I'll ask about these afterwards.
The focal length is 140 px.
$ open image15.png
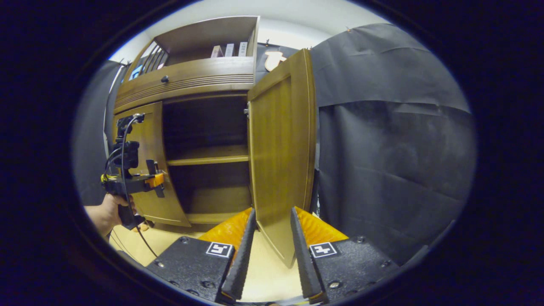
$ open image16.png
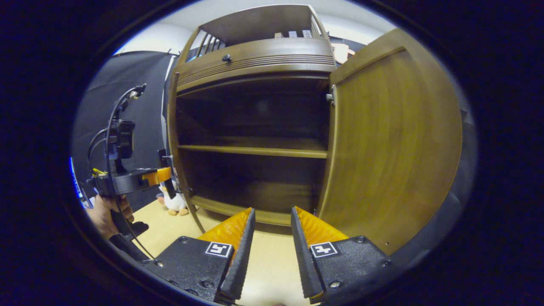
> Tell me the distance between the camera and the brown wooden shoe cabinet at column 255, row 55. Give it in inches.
~10.3 inches
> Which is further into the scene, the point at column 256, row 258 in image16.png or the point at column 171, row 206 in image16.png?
The point at column 171, row 206 in image16.png
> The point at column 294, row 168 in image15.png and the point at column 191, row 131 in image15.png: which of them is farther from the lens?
The point at column 191, row 131 in image15.png
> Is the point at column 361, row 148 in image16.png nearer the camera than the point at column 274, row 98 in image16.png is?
Yes
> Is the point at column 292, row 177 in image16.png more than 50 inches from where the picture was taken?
No
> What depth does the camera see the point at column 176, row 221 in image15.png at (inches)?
~15.5 inches
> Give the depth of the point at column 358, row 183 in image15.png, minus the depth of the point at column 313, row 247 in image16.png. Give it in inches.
23.3 inches
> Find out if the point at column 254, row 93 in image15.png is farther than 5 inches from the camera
Yes
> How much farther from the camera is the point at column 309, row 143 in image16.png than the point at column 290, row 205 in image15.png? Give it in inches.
10.0 inches
